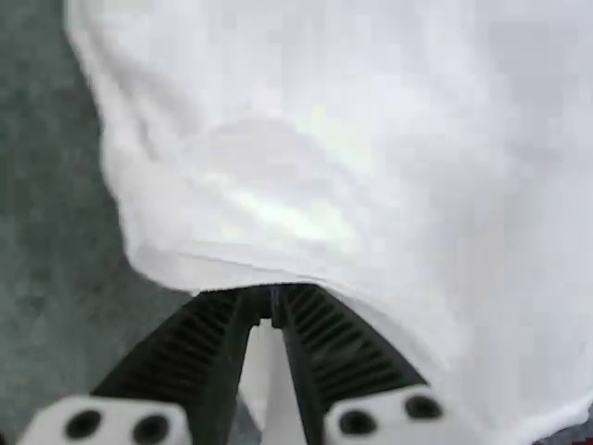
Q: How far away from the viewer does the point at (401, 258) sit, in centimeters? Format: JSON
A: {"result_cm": 14.4}
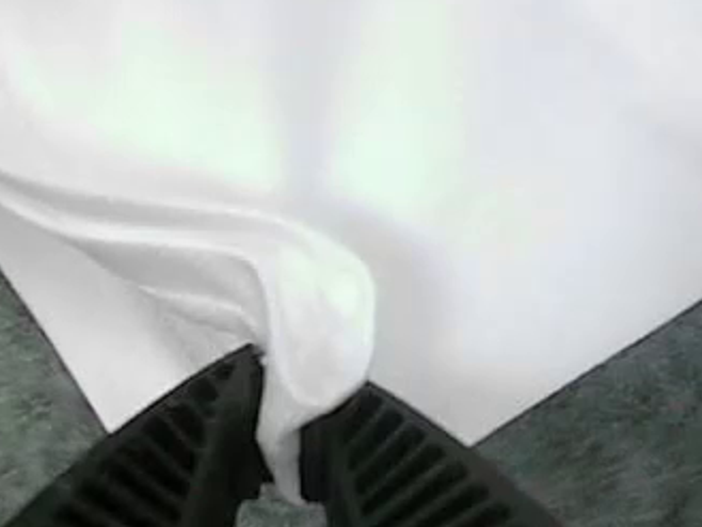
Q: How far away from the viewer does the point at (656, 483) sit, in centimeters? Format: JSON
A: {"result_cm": 17.5}
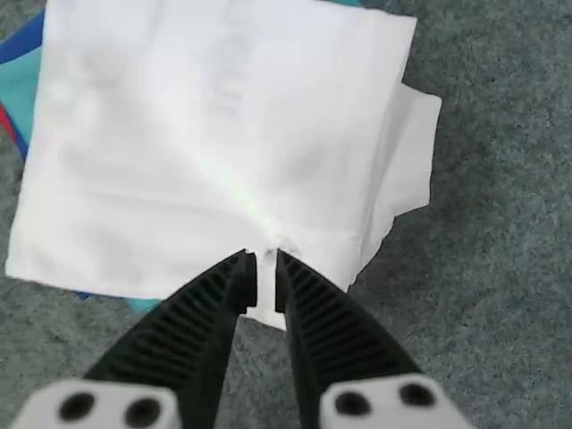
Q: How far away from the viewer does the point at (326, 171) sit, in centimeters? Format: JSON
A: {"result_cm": 19.6}
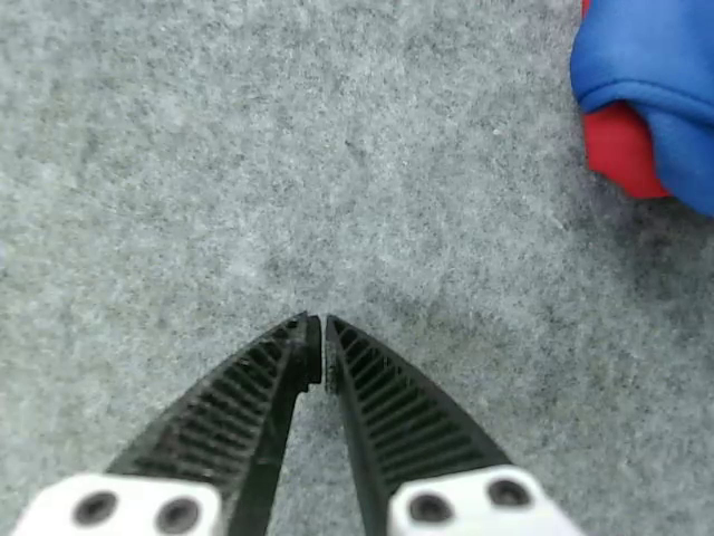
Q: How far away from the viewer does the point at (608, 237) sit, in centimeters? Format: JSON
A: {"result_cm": 14.8}
